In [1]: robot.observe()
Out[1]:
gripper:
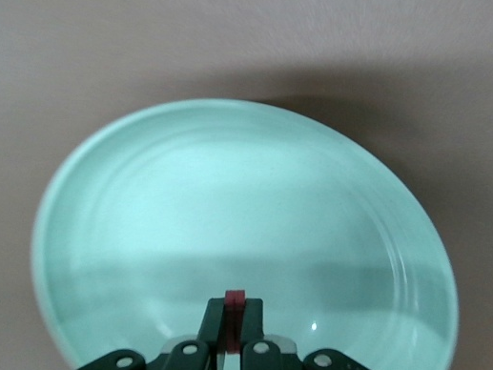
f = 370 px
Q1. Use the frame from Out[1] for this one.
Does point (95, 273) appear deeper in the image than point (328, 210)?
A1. Yes.

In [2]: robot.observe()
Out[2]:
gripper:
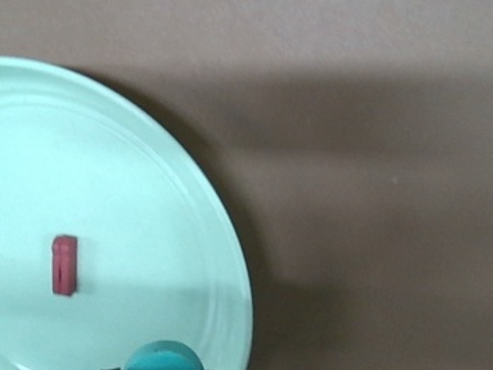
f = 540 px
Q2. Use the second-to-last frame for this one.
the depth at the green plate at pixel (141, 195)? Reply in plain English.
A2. The green plate at pixel (141, 195) lies at roughly 18.2 centimetres from the camera.

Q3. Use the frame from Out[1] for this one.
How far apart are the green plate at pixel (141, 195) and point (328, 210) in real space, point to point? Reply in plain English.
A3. The vector from the green plate at pixel (141, 195) to point (328, 210) has a length of 9.0 centimetres.

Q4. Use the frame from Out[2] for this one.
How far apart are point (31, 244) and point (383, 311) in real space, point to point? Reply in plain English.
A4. distance from point (31, 244) to point (383, 311) is roughly 15.4 centimetres

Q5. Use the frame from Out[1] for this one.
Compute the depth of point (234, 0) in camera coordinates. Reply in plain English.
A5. The distance between the lens and point (234, 0) is 15.2 centimetres.

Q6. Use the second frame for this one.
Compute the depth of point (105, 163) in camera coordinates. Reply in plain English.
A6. The range from the camera to point (105, 163) is 21.4 centimetres.

